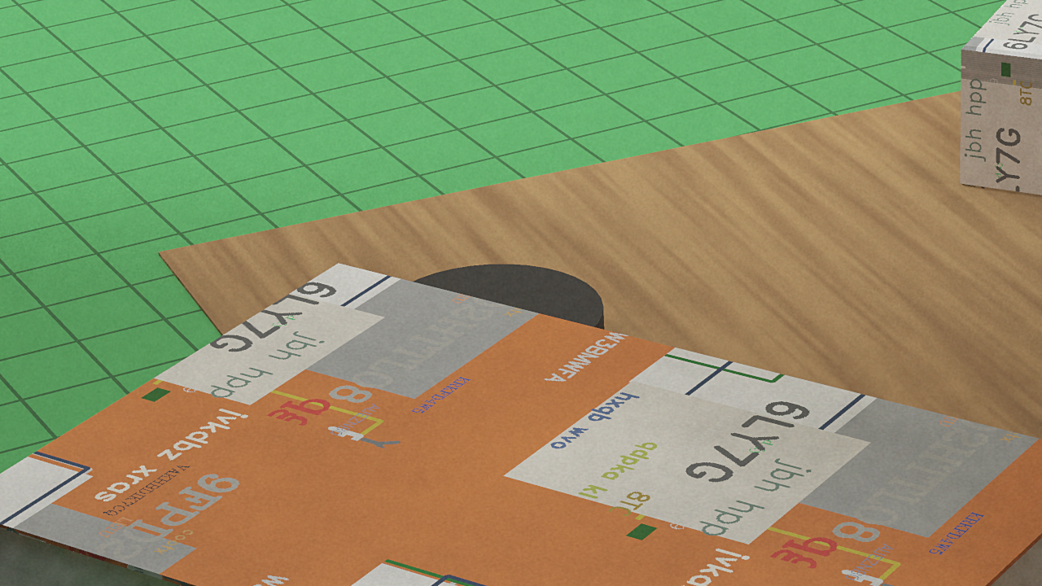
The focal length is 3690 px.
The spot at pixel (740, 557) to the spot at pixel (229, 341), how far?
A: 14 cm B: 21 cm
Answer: A: 14 cm
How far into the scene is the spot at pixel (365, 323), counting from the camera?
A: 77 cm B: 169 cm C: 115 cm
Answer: A: 77 cm
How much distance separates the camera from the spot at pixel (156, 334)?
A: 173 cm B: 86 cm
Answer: B: 86 cm
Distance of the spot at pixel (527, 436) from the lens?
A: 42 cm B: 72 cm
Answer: B: 72 cm
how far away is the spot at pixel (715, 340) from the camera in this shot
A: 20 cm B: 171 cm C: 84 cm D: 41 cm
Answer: C: 84 cm
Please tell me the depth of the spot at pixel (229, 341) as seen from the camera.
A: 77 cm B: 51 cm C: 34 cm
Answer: A: 77 cm
